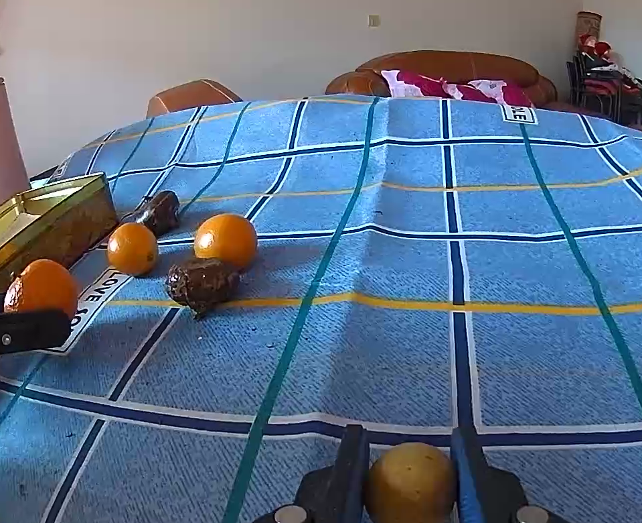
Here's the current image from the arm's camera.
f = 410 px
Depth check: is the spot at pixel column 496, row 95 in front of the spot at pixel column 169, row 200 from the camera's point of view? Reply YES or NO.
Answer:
NO
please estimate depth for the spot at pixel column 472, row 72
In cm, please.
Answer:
272.8 cm
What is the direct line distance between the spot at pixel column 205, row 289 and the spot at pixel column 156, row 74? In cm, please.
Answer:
256.1 cm
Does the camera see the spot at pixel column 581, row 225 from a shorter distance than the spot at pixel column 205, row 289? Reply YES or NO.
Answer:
NO
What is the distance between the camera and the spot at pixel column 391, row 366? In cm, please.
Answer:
16.3 cm
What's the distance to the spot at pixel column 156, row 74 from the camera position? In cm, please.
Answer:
223.8 cm
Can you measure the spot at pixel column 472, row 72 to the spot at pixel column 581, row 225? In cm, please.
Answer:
300.4 cm
